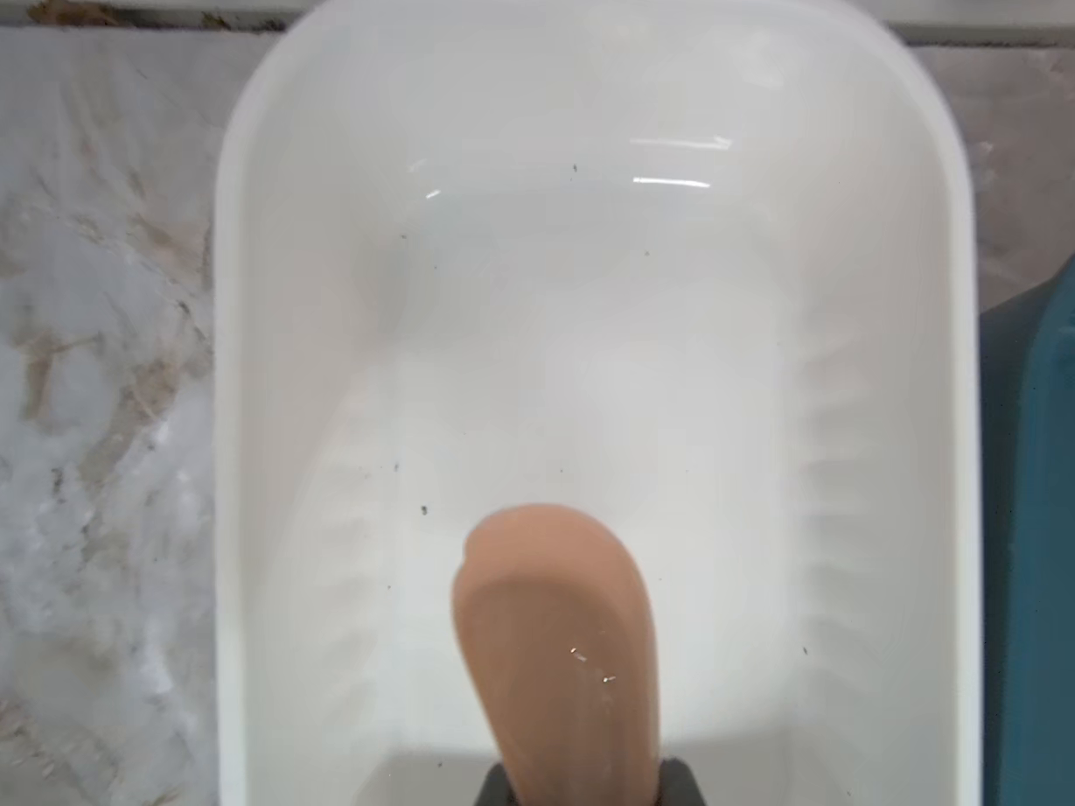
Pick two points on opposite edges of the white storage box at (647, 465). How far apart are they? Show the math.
Actual size ≈ 15.9 cm
Edges: (218, 469), (976, 462)
Size in pixels = √((976 - 218)² + (469 - 462)²) = 758 px
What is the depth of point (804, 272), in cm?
18.1
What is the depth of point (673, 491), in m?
0.186
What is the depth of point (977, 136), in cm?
19.9
